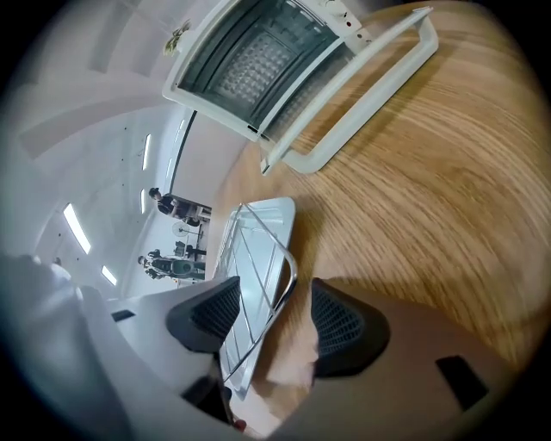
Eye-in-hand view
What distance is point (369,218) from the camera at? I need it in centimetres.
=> 8.3 centimetres
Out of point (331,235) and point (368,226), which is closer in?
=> point (368,226)
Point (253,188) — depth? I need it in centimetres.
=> 26.6 centimetres
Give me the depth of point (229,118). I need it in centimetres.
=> 23.1 centimetres
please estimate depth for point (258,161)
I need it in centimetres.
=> 29.1 centimetres
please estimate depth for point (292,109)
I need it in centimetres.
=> 23.1 centimetres
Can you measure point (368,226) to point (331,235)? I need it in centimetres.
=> 3.1 centimetres
